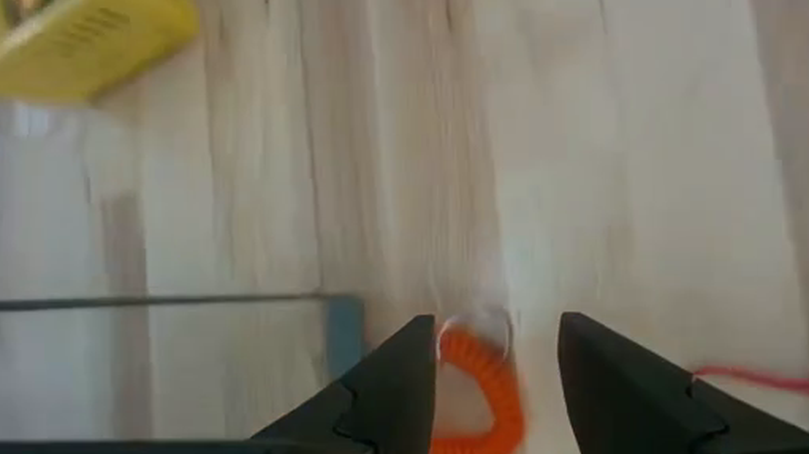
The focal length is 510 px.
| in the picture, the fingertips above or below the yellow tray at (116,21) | Below. |
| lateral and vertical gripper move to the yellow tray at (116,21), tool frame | Left: 14.7 cm, up: 7.1 cm. |
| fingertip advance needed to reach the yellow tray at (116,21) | 12.6 cm. |
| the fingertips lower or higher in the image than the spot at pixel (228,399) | Higher. |
